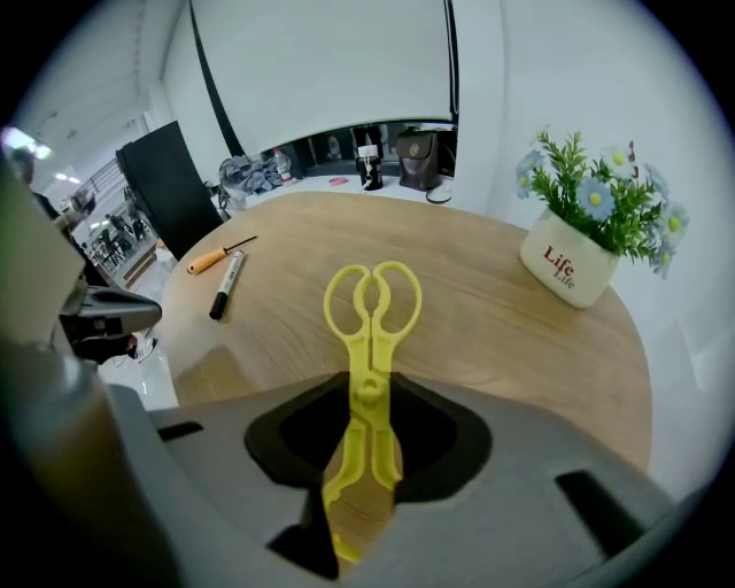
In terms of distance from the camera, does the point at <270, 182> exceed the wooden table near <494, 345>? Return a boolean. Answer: true
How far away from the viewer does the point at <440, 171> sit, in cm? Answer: 50.4 centimeters
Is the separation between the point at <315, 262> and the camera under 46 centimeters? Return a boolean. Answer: true
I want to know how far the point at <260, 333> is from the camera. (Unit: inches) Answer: 6.7 inches
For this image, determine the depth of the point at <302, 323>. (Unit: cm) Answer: 17.2 centimeters
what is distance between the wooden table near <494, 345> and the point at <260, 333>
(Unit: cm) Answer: 23.5 centimeters
